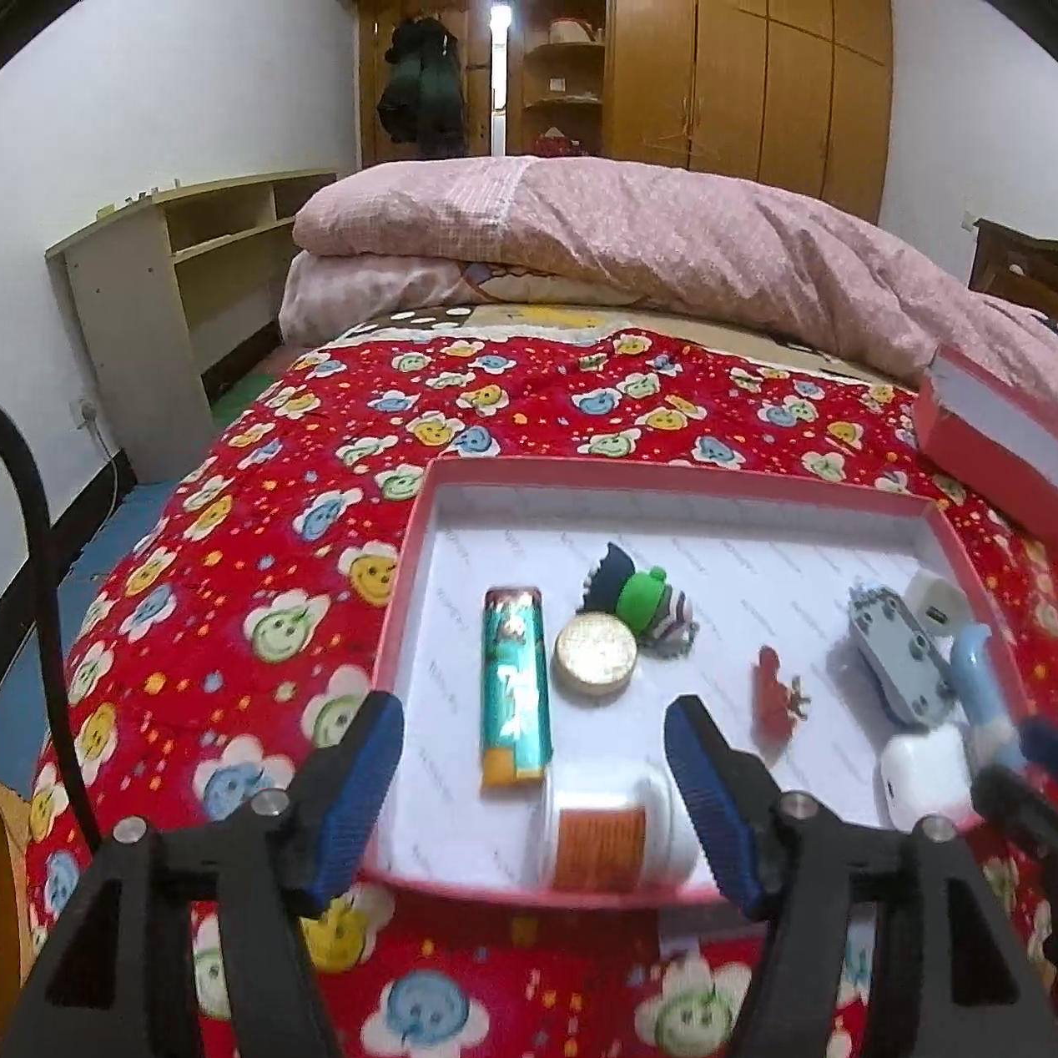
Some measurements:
Question: Claim one: the white charger sits left of the round wooden disc. Claim two: the white charger sits right of the round wooden disc. Which claim is false, the first claim or the second claim?
A. the first claim
B. the second claim
Answer: A

Question: To shove the white charger toward the middle of the image, which side of it do you press on, right or left?
A. left
B. right
Answer: B

